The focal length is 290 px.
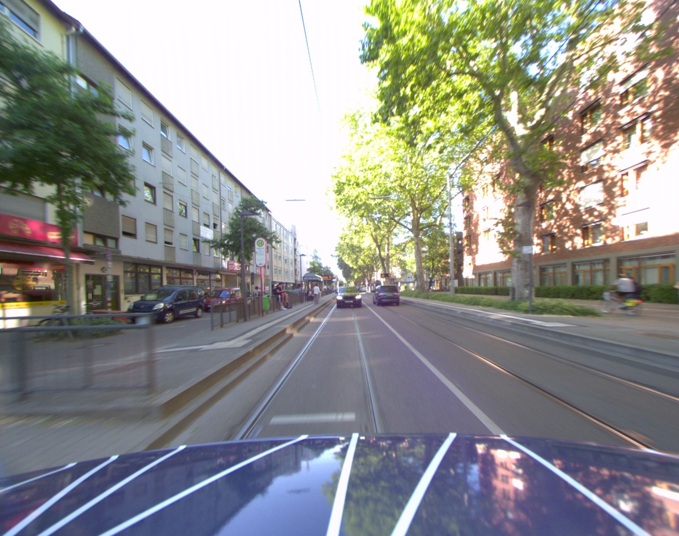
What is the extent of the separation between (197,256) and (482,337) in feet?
83.0

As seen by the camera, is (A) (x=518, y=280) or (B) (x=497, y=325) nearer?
(B) (x=497, y=325)

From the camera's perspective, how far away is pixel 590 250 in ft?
71.3

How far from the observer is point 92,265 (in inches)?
576

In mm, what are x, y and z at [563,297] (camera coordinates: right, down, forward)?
(18189, 2369, 22153)

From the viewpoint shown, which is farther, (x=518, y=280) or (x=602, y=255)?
(x=602, y=255)

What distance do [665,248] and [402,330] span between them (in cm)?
1858

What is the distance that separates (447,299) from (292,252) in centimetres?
5360

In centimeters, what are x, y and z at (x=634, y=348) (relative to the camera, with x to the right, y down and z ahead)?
(586, 160, 525)

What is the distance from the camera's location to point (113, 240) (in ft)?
59.0

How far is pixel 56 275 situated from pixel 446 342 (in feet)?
59.3

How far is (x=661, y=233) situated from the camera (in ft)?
54.6

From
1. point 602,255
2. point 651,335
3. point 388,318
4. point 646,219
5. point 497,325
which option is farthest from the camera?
point 602,255

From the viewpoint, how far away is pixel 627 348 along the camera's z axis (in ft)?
17.6

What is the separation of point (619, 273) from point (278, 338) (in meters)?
24.5

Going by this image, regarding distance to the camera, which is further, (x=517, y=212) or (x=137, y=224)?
(x=137, y=224)

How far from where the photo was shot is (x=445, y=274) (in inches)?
2836

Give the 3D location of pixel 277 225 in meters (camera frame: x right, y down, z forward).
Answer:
(-11.62, -8.05, 57.03)

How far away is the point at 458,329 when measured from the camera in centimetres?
1069

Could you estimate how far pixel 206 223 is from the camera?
96.1ft

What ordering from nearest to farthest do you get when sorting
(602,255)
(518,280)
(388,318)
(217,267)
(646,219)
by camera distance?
(518,280)
(388,318)
(646,219)
(602,255)
(217,267)

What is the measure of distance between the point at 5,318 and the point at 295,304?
15.9m

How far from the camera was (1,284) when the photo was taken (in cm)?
1263
